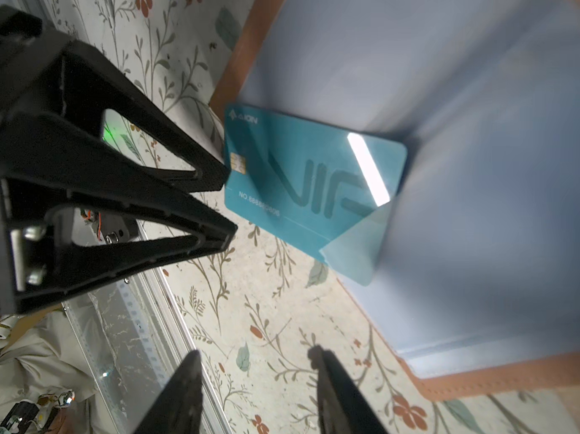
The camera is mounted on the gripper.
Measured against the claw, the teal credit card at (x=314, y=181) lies right.
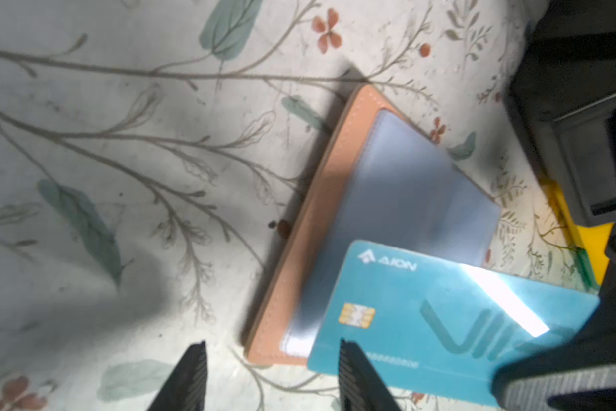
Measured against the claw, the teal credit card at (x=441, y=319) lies right.
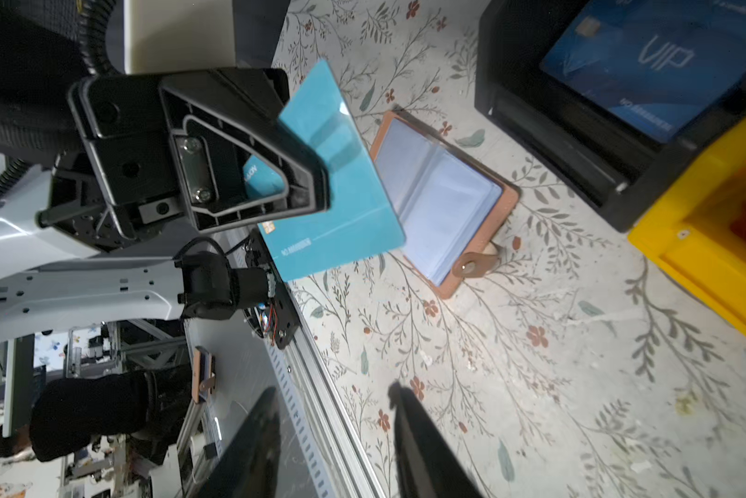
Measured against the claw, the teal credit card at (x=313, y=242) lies left.
